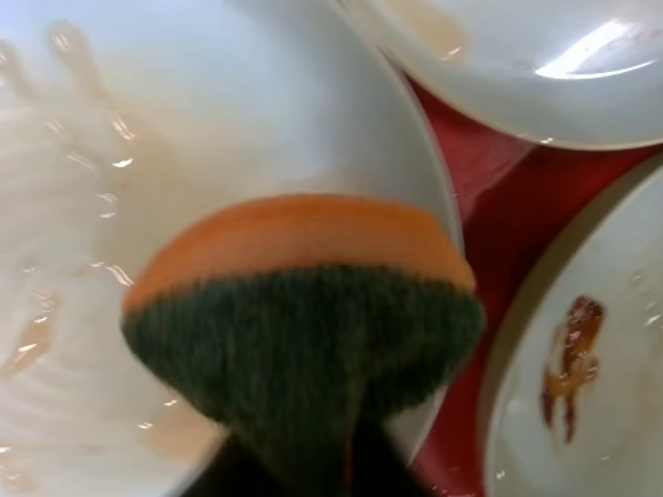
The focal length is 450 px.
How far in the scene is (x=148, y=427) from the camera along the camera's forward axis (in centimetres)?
12.5

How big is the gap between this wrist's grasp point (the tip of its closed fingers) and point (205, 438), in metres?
0.053

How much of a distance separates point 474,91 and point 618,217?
0.063 meters

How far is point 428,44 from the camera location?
113 millimetres

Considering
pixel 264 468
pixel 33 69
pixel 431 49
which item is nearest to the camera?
pixel 264 468

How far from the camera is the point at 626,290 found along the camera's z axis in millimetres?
152

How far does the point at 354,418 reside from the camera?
76 mm

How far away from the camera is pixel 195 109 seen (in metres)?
0.104

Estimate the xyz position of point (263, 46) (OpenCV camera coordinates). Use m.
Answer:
(-0.016, -0.047, 0.103)

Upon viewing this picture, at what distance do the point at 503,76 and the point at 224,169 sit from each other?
0.077m

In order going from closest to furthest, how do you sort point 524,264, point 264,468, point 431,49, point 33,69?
point 264,468, point 33,69, point 431,49, point 524,264

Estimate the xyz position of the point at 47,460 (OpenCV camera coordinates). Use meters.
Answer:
(-0.079, 0.059, 0.120)

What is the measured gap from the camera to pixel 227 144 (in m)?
0.108

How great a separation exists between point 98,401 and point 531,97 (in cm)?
14.4

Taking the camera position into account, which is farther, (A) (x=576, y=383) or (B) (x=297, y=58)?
(A) (x=576, y=383)

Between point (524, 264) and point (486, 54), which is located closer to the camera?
point (486, 54)

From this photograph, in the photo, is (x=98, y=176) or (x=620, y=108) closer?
(x=98, y=176)

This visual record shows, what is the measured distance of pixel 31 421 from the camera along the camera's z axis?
0.116 meters

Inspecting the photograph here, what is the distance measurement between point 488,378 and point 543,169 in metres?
0.067

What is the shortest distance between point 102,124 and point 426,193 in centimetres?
8.1

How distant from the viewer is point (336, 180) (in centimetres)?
11.5

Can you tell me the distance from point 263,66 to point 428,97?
0.142 ft

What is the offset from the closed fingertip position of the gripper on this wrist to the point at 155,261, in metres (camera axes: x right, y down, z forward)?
(-0.039, -0.031, 0.015)

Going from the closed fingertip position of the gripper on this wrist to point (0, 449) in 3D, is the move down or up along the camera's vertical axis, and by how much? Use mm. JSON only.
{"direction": "down", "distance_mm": 20}

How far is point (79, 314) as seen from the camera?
0.363ft

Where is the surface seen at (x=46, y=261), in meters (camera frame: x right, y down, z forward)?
(-0.069, 0.003, 0.105)

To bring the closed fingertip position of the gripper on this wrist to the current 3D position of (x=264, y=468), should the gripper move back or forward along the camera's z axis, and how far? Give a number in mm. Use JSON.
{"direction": "back", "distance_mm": 31}
